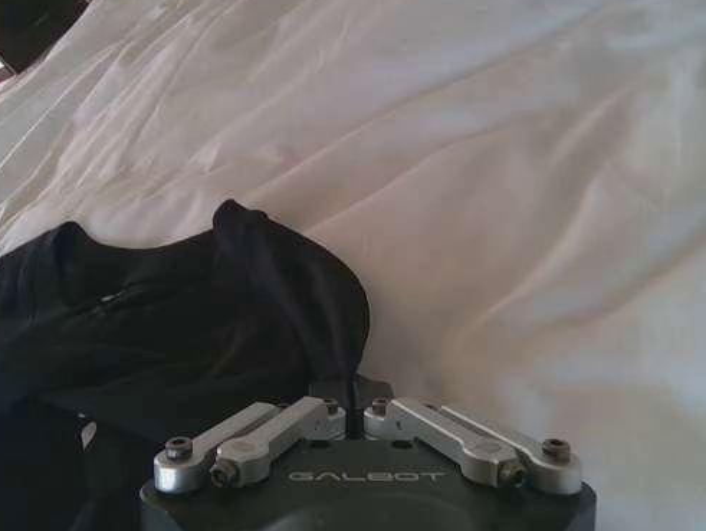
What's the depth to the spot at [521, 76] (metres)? 0.306
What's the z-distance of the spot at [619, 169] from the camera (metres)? 0.237
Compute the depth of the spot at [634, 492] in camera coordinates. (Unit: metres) 0.160
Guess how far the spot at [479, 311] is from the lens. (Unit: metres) 0.226
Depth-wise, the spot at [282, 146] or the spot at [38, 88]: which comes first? spot at [282, 146]
